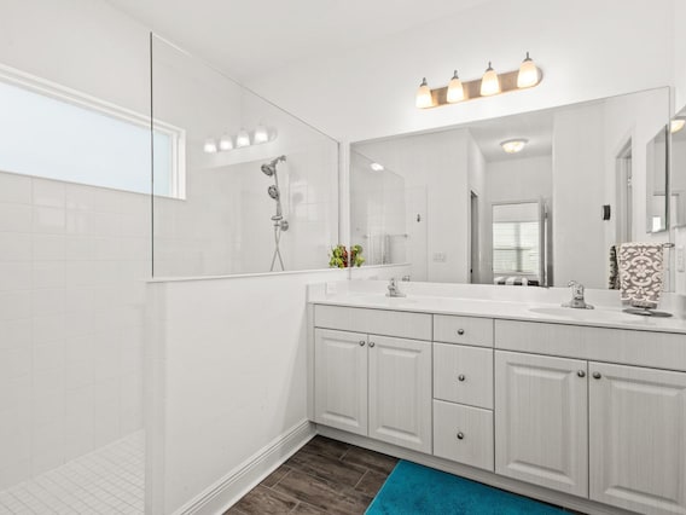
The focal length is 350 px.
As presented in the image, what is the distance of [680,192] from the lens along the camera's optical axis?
1593 millimetres

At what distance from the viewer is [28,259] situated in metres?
1.83

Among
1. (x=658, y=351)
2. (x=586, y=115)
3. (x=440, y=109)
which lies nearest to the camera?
(x=658, y=351)

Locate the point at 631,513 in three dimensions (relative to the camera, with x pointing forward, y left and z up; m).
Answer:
(1.43, -1.18, -1.05)

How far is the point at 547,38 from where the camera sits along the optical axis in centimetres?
197

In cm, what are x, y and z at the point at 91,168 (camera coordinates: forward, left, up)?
(213, 152, 54)

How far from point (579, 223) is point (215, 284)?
6.23 ft

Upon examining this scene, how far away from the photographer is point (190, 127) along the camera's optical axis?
4.97 ft

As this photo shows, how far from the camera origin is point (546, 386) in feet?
4.99

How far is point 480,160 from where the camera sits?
2.15m

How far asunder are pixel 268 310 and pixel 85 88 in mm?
1703

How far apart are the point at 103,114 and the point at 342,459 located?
8.20 feet

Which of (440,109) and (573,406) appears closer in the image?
(573,406)

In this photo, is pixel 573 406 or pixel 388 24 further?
pixel 388 24

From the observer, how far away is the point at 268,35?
248 centimetres

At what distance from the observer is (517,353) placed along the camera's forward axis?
1.58 meters

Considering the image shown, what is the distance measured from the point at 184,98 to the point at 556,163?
192 centimetres

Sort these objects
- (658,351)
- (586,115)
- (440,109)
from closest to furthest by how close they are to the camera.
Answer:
(658,351) < (586,115) < (440,109)

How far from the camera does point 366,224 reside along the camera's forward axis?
2.57m

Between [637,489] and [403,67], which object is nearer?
[637,489]

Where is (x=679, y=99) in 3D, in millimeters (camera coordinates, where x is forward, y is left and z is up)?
(1647, -1597, 748)

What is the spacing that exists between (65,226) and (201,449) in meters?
1.45

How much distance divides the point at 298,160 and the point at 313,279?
774mm
